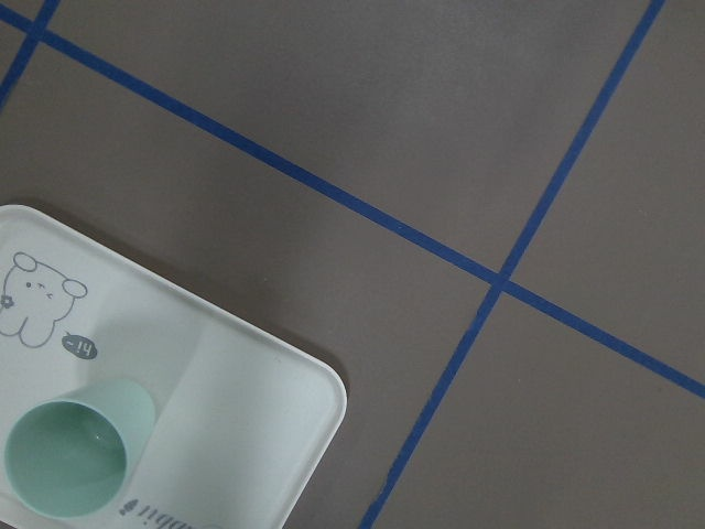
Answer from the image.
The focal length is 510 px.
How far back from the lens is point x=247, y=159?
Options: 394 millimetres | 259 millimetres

394 millimetres

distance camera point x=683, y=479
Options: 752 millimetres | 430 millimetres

430 millimetres

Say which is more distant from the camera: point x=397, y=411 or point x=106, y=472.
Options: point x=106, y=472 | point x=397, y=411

point x=397, y=411

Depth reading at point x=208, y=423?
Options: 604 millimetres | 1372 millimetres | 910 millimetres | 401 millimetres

401 millimetres

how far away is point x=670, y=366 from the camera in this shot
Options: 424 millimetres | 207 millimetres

424 millimetres

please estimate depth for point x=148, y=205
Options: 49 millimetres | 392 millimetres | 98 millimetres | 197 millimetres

392 millimetres

